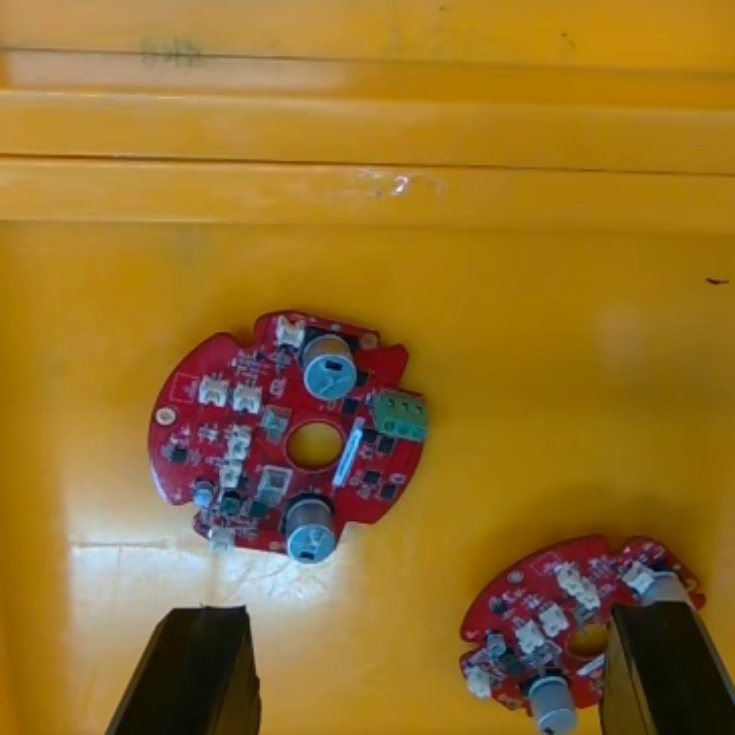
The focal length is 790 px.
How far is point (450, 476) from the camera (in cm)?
28.4
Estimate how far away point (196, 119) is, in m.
0.18
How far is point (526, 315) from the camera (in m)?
0.27
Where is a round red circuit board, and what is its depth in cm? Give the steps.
Location: (224, 429)
Endpoints: (152, 463), (418, 396)
Size in pixels = sqrt((418 - 152)^2 + (463 - 396)^2) = 274 px
True size: about 9.1 cm
Depth = focal length * true size / size in pixels = 790 * 9.1 / 274 = 26.2 cm
